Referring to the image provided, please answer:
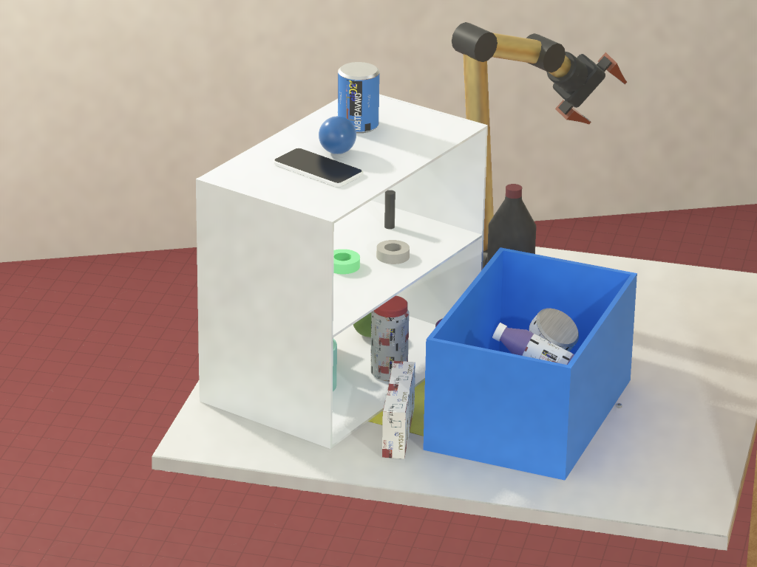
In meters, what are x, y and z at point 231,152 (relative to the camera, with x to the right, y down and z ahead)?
(-0.383, -0.341, 7.363)

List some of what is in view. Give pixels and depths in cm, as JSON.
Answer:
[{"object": "phone", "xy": [318, 167], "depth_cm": 490.9}]

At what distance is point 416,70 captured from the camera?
7362 mm

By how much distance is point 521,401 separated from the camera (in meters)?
4.824

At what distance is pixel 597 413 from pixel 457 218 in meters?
0.479

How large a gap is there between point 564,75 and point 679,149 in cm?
234.6

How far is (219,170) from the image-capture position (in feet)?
16.124

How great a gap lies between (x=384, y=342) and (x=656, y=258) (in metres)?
2.460

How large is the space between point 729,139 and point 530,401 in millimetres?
2967

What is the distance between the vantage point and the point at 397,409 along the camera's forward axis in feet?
16.015

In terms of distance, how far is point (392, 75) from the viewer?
24.131 feet

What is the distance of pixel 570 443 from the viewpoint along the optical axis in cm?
484.8

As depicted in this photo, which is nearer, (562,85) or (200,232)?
(200,232)

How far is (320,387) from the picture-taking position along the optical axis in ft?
16.076

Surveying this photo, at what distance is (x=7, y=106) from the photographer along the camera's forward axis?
717.9 cm

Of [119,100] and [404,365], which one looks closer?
[404,365]

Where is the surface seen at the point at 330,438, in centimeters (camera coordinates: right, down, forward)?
(-8.4, 27.1, 493.4)

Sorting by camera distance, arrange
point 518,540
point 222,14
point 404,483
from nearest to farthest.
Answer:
point 404,483 → point 518,540 → point 222,14
